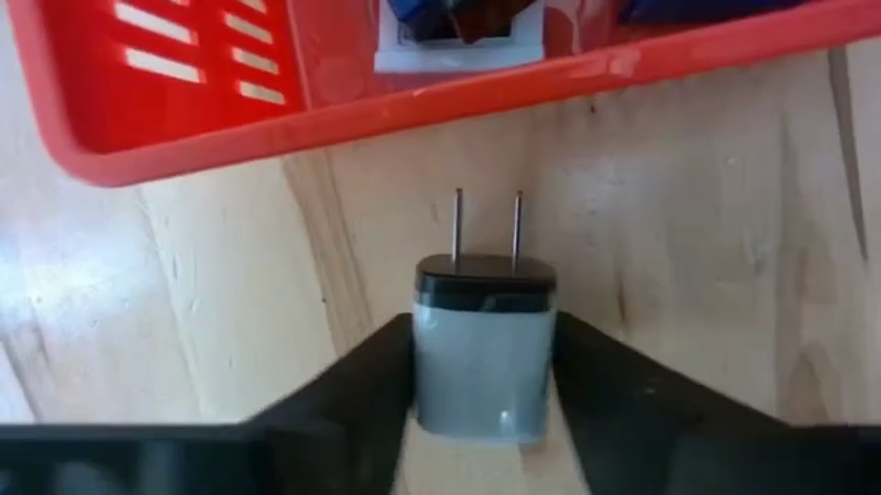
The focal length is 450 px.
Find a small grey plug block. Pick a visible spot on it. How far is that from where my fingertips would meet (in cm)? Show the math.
Where the fingertips would meet: at (485, 329), depth: about 11.0 cm
Small grey plug block: at (485, 349), depth: about 8.5 cm
Forward = object depth - fingertip depth = 8.5 - 11.0 = -2.5 cm
Right of the fingertips: about -0.2 cm
Down from the fingertips: about 0.0 cm
Distance = sqrt(forward^2 + right^2 + down^2) = sqrt((-2.5)^2 + (-0.2)^2 + 0.0^2) = 2.5 cm
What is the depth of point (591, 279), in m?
0.11
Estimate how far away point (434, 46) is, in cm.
10.1
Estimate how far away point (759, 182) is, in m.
0.10
